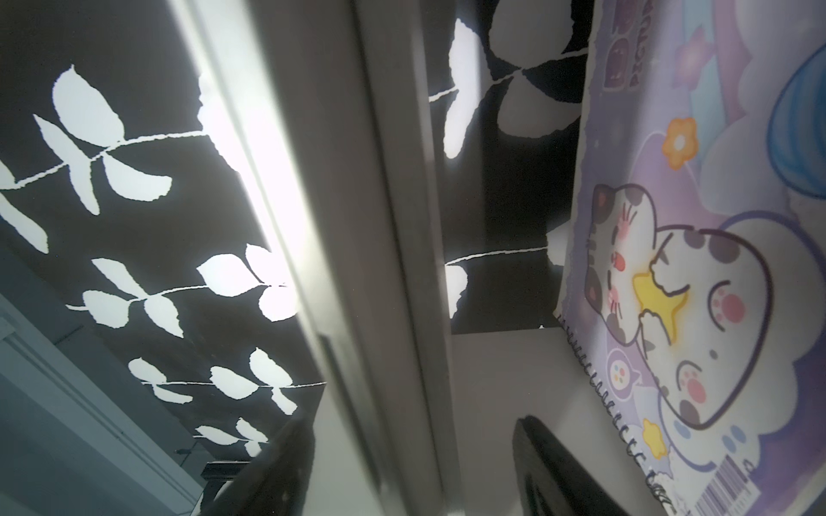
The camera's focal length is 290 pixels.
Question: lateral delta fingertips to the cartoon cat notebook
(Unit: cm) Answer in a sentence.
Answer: The left/right displacement of the cartoon cat notebook relative to the tool tip is 12.7 centimetres to the right.

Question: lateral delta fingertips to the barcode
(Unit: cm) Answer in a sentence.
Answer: The left/right displacement of the barcode relative to the tool tip is 13.2 centimetres to the right.

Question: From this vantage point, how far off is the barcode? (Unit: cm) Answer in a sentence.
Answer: The barcode lies at roughly 11.9 centimetres from the camera.

